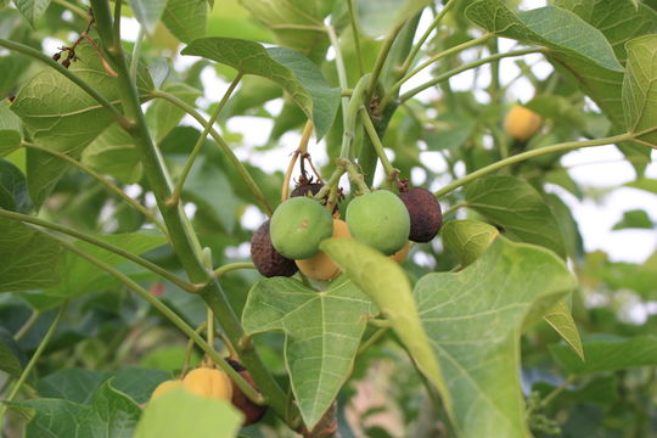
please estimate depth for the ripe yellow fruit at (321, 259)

458 mm

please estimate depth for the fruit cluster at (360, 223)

426 mm

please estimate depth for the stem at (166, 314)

469 mm

